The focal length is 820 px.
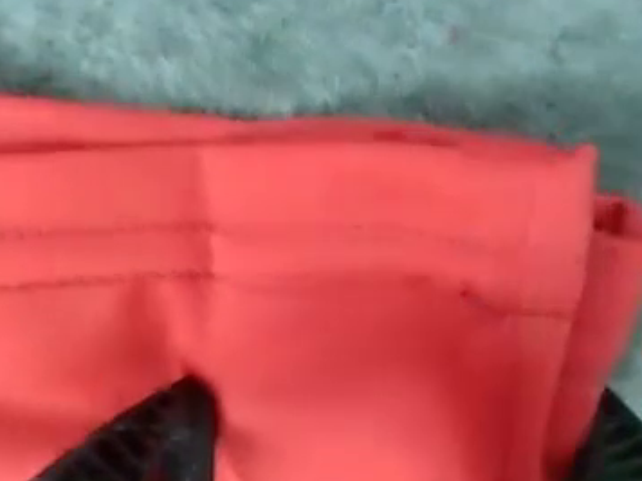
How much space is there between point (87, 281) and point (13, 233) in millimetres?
13

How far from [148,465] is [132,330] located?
2.4 cm

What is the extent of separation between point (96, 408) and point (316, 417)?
0.035 metres

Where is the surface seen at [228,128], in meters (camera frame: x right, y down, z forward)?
(-0.013, -0.016, 0.115)

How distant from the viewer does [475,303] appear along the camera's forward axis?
0.115 m

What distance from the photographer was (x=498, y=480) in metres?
0.116

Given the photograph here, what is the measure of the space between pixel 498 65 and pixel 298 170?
29mm

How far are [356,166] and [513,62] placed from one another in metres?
0.024

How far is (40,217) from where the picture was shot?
0.388 ft

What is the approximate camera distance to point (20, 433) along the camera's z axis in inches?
4.97

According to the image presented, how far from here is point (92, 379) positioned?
0.407ft

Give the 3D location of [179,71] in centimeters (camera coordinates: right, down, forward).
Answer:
(-2.0, -2.4, 11.6)

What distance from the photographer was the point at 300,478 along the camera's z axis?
0.120 metres

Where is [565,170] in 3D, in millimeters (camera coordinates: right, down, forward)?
(31, -9, 109)

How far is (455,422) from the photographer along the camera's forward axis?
11.5 centimetres

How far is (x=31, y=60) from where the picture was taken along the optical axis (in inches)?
4.63

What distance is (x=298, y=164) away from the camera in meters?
0.112
